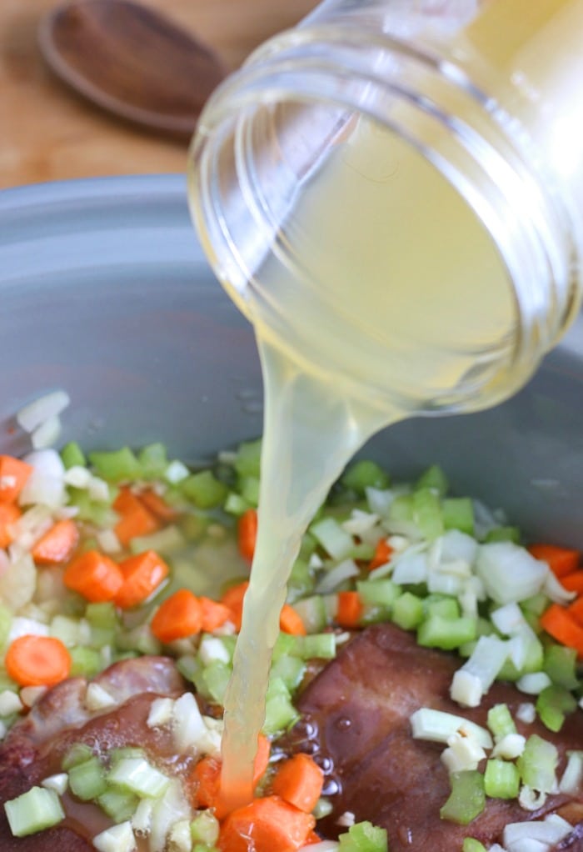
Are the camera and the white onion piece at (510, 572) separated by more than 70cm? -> no
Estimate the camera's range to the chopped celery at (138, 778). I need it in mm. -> approx. 368mm
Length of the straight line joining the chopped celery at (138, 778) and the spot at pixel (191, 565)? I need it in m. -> approx. 0.079m
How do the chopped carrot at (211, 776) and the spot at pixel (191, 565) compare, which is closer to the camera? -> the chopped carrot at (211, 776)
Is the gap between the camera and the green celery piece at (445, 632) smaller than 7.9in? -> no
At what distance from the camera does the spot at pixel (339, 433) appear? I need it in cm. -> approx. 33.8cm
